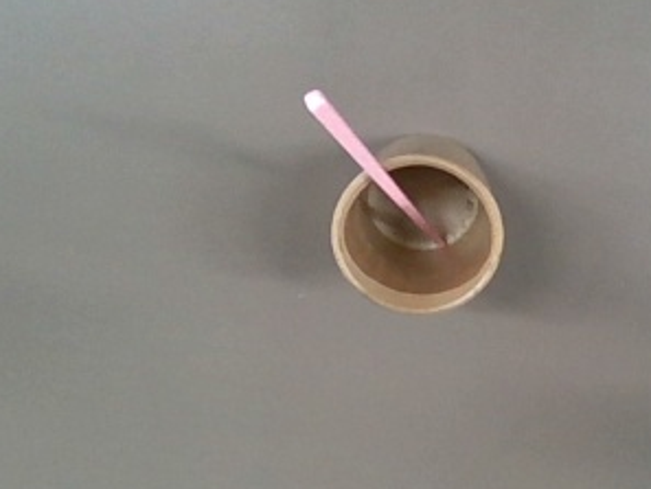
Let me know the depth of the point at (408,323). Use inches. 22 in or so.
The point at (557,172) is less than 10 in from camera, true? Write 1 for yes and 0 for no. 0
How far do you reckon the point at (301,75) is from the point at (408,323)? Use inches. I get 7 in.
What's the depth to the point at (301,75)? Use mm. The point at (301,75) sits about 529 mm away.
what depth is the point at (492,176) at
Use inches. 21 in from the camera.
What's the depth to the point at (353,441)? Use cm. I'd estimate 58 cm.
